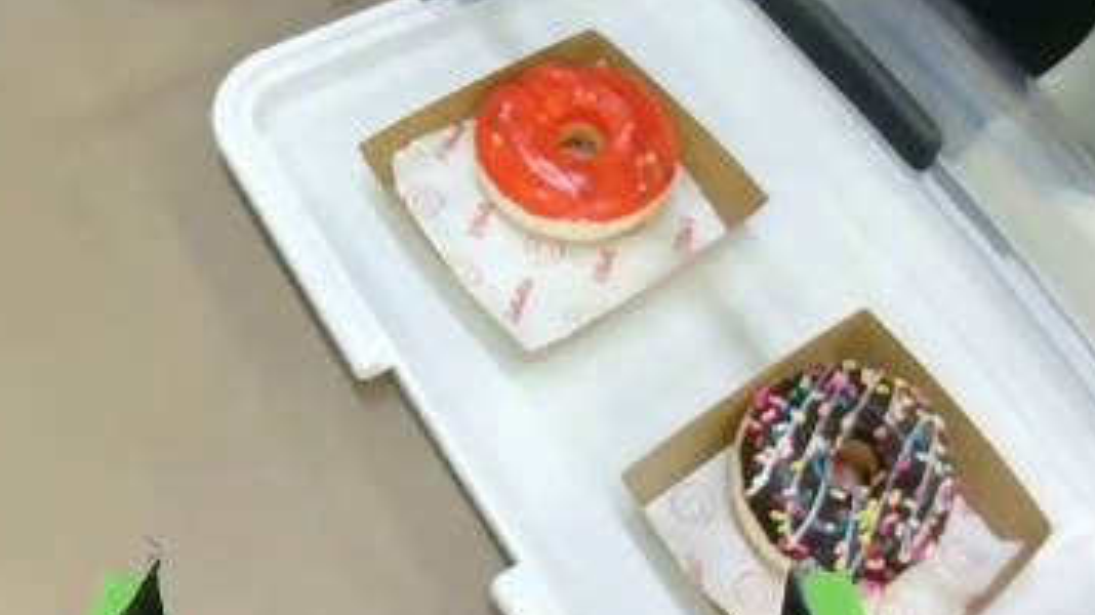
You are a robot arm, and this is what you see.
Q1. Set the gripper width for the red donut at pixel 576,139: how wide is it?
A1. Approx. 9.1 cm.

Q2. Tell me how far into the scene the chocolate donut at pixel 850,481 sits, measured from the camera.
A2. Approx. 41.6 cm.

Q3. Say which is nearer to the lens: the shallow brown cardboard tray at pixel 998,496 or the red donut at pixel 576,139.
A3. The shallow brown cardboard tray.

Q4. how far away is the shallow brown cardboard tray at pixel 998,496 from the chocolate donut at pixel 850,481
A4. Approx. 7.4 cm.

